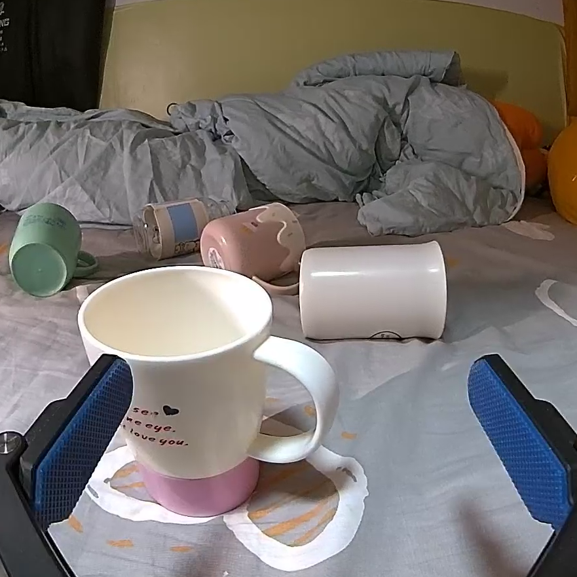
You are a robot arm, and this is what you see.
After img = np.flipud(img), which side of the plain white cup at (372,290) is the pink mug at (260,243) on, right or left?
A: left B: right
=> A
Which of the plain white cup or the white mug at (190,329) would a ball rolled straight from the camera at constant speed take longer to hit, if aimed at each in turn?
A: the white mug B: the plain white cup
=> B
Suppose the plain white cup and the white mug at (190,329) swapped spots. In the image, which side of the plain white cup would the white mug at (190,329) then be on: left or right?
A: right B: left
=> A
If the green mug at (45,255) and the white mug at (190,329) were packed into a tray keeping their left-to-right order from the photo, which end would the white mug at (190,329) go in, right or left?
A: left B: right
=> B
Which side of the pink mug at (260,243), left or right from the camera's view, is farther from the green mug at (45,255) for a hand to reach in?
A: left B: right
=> B
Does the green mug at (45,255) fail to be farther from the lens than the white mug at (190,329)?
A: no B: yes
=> A
